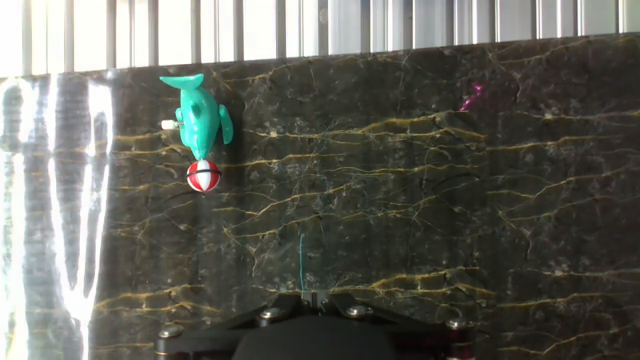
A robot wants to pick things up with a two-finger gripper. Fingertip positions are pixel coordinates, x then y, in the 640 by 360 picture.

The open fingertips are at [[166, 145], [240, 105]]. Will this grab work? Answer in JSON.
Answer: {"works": true}

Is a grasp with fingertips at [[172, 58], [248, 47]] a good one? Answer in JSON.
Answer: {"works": false, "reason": "misses"}

